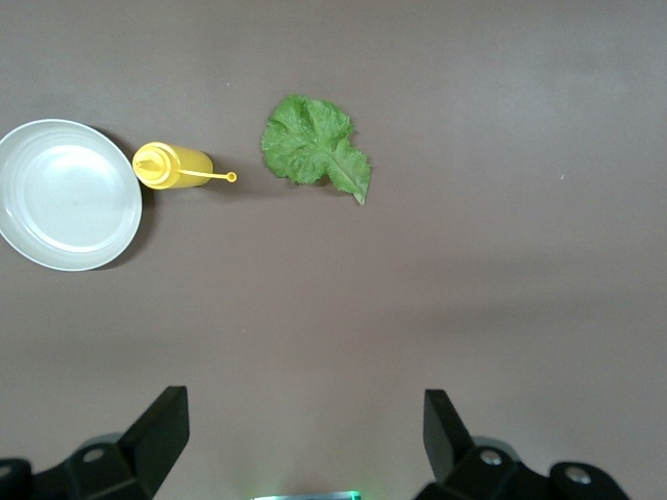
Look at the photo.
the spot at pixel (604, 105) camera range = 55 cm.
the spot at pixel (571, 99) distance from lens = 55 cm.
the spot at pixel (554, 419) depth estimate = 65 cm.
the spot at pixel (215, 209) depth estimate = 56 cm.
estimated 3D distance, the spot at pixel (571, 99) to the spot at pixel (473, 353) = 39 cm.
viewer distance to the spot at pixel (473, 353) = 62 cm.
